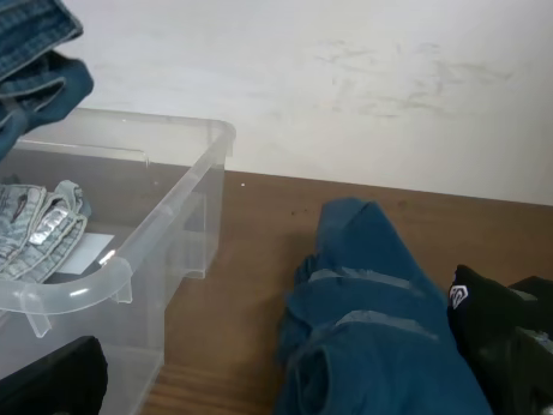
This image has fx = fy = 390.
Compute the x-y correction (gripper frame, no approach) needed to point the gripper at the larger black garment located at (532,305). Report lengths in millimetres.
190 millimeters right, then 121 millimeters down
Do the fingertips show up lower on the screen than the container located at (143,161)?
Yes
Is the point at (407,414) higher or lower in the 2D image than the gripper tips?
Lower
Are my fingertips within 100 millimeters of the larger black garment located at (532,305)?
No
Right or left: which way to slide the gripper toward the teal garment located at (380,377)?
Right
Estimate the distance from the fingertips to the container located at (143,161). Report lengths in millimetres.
Around 377 millimeters
